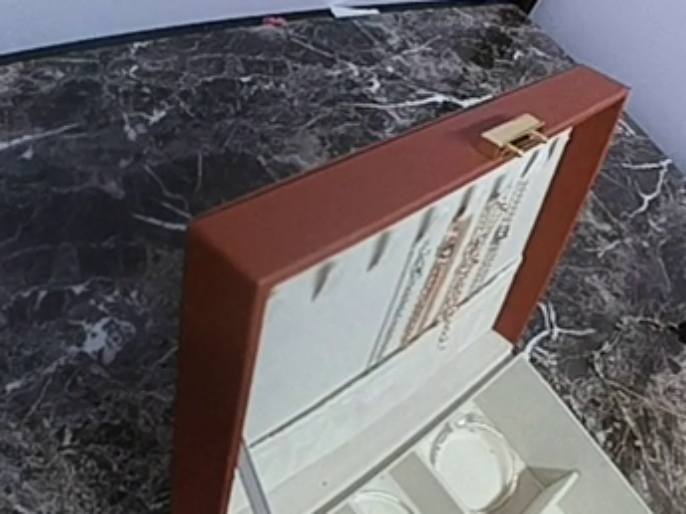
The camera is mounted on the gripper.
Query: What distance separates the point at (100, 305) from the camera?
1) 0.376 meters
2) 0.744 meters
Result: 1
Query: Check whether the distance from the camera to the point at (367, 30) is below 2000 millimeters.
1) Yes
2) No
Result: 1
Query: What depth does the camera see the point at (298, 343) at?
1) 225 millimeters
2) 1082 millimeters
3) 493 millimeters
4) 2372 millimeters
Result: 1
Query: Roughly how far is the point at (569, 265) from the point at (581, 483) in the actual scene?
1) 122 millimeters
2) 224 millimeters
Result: 2
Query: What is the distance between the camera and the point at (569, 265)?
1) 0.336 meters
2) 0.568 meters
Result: 2
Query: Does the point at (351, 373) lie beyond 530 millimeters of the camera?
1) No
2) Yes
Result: 1
